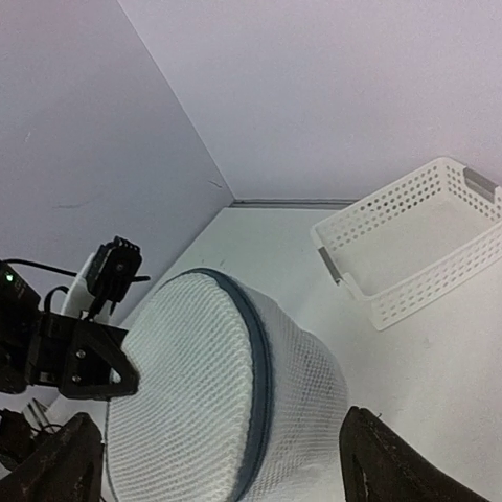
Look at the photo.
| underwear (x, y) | underwear not visible |
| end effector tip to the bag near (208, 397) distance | 7 centimetres |
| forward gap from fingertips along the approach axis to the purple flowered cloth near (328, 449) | not visible |
